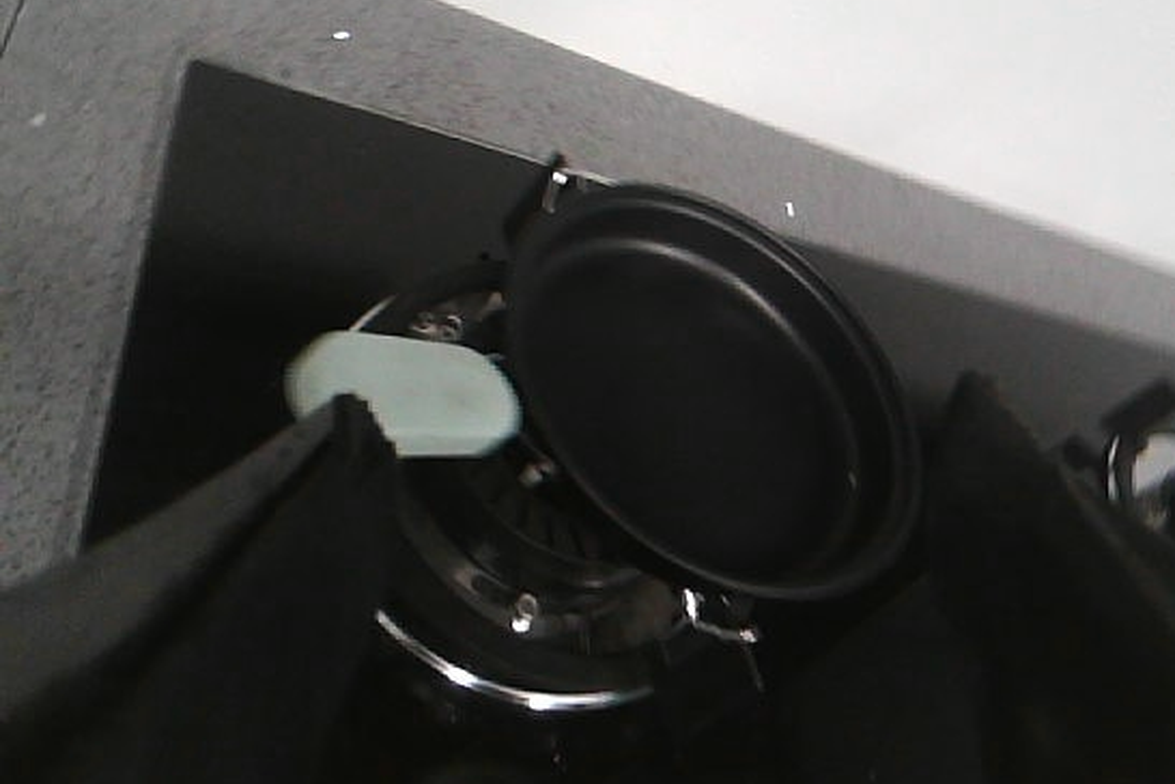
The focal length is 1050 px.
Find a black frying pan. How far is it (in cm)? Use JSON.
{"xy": [704, 388], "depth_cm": 38.0}
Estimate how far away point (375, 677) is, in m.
0.322
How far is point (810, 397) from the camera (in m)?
0.400
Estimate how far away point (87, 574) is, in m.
0.074
